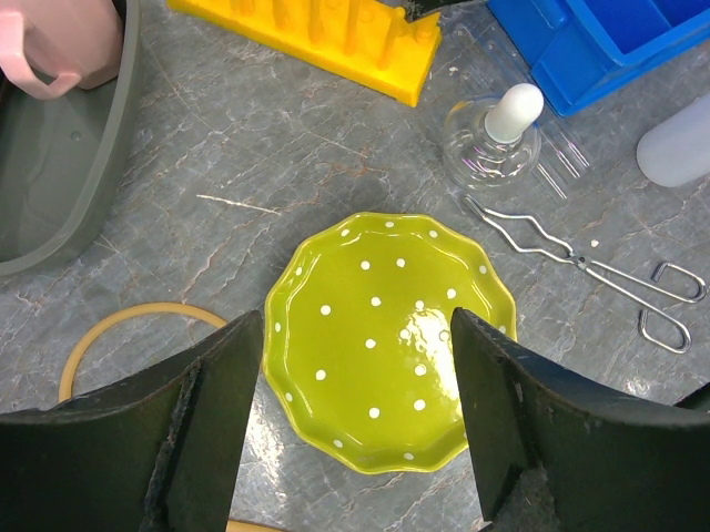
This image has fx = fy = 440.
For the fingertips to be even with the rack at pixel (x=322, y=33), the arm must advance 0.315 m.
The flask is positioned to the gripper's right.
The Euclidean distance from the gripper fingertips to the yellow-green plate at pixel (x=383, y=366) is 0.193 m.
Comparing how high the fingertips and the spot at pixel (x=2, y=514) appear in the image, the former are higher.
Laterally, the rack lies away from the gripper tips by 0.032 m to the left.
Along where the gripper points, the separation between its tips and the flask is 0.195 m.
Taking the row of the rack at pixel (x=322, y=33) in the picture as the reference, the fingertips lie below it.
